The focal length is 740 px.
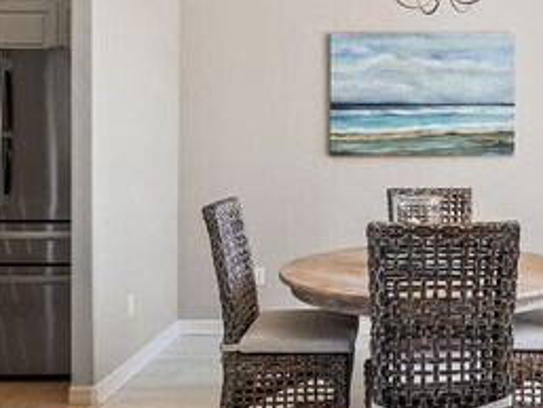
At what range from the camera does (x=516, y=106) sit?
451 cm

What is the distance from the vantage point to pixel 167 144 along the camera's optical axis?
4.75m

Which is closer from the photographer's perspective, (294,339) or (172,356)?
(294,339)

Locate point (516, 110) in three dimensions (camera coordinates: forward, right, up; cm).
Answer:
(451, 155, 59)

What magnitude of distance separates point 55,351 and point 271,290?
1346mm

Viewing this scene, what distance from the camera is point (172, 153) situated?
482 centimetres

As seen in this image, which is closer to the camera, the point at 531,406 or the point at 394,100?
the point at 531,406

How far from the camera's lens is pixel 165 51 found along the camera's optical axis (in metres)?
4.65

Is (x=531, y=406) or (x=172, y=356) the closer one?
(x=531, y=406)

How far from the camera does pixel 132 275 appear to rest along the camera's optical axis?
4.20m

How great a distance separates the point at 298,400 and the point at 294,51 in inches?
99.7

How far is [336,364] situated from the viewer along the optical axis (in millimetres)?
2785

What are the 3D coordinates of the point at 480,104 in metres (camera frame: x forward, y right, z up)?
(4.53, 1.32, 0.63)

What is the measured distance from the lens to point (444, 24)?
455cm

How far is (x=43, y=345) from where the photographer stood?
4191 millimetres

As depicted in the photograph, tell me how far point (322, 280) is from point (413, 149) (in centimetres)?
211

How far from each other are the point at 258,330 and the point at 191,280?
84.3 inches

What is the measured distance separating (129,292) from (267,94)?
150 centimetres

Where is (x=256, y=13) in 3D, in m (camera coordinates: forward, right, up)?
(4.78, -0.08, 1.22)

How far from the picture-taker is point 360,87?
184 inches

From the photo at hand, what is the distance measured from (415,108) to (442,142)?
277 millimetres
